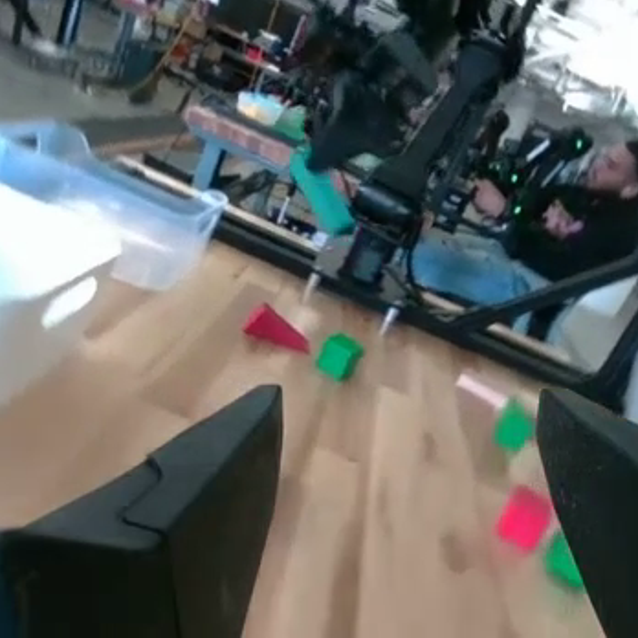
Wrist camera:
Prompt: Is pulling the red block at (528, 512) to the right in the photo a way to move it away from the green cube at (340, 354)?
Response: Yes.

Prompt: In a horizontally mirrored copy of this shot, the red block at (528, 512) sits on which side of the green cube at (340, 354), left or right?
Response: Left.

